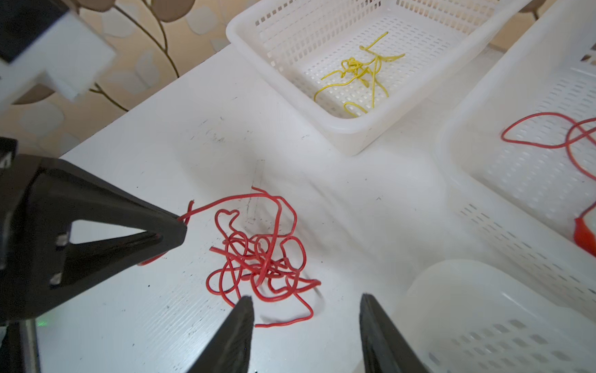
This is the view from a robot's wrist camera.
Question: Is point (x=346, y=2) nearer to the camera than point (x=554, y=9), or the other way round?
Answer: point (x=554, y=9)

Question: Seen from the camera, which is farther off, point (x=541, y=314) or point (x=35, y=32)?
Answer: point (x=541, y=314)

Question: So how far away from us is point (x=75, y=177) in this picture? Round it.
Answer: roughly 13 centimeters

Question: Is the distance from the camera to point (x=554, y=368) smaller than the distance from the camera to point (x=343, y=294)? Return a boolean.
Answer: true

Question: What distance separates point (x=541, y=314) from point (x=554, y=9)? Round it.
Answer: roughly 28 centimeters

